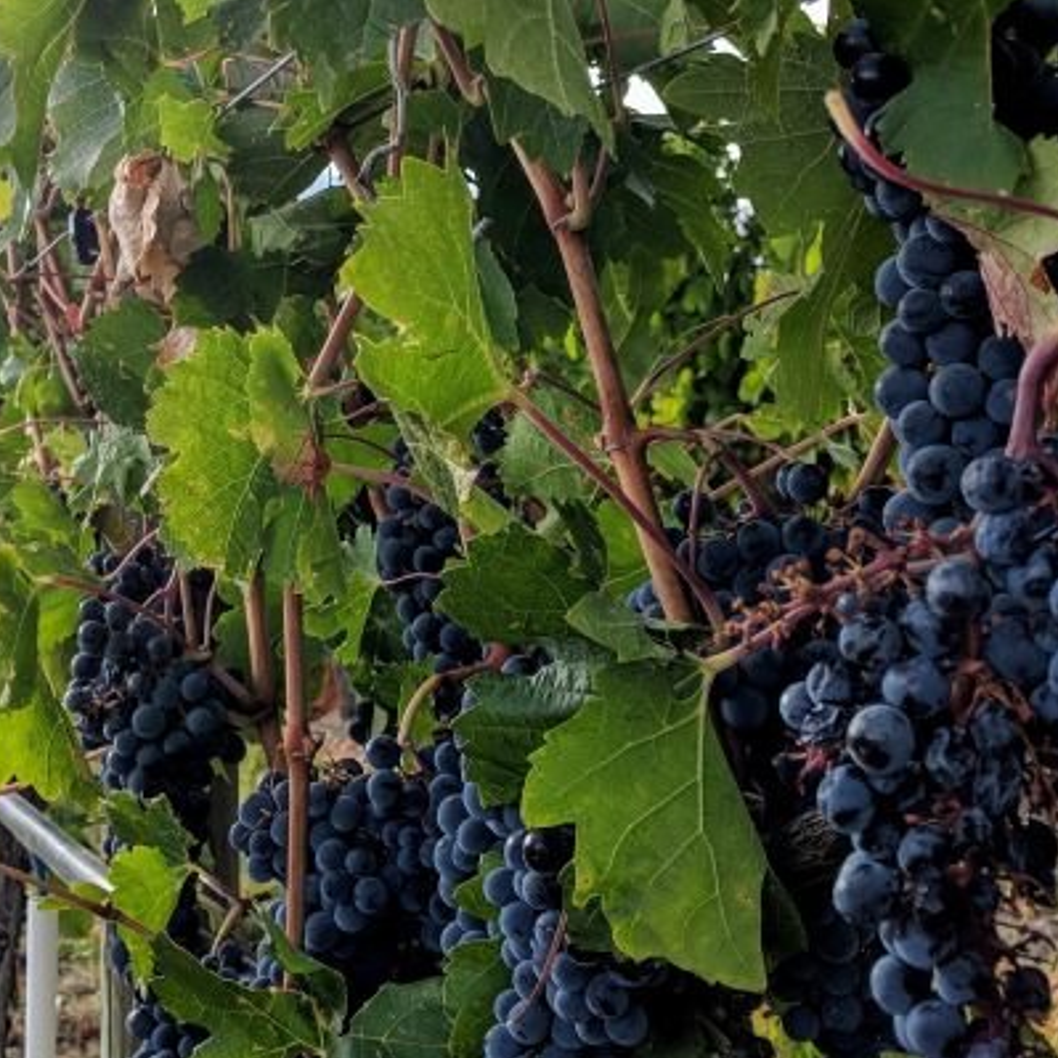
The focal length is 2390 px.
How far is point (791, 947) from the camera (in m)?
0.70
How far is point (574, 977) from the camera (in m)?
0.72
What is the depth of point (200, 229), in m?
0.92
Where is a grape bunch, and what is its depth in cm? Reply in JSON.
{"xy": [940, 884], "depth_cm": 59.7}
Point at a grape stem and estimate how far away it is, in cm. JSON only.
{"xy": [611, 391], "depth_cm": 71.5}
